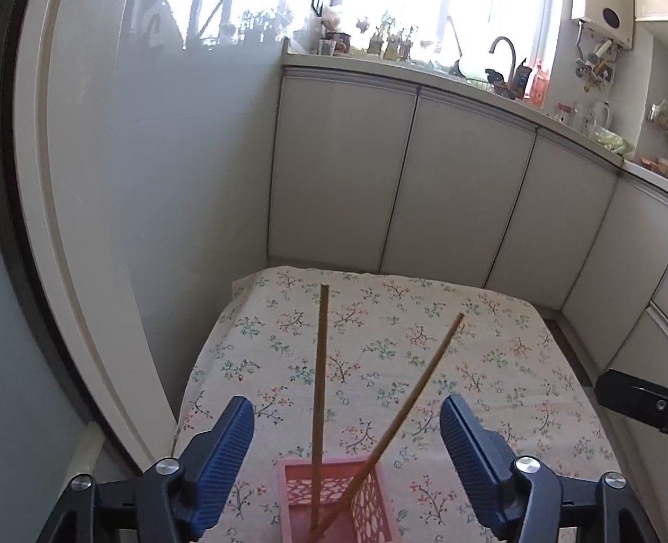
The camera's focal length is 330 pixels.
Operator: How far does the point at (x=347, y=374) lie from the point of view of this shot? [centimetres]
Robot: The depth is 42.4cm.
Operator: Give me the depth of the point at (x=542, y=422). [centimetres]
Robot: Around 37.1cm.
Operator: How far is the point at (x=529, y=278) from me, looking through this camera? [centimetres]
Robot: The point at (x=529, y=278) sits about 109.9cm away.
